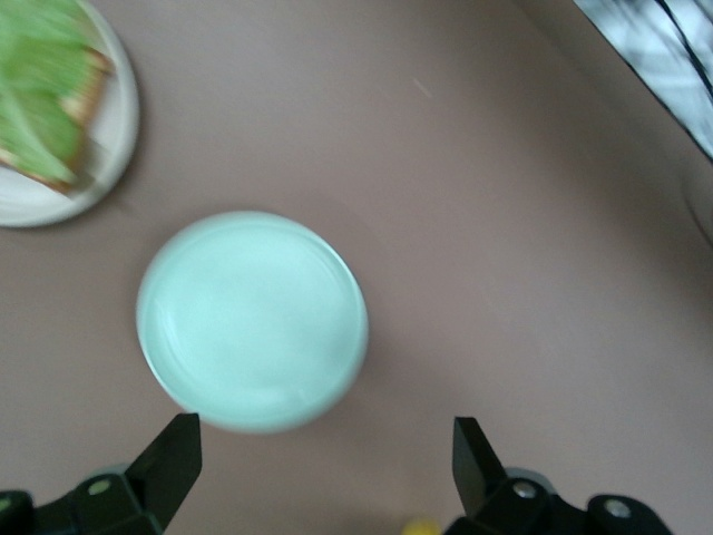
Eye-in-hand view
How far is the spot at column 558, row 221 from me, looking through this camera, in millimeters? 438
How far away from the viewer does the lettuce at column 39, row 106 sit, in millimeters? 324
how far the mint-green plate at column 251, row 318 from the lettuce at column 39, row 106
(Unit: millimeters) 236
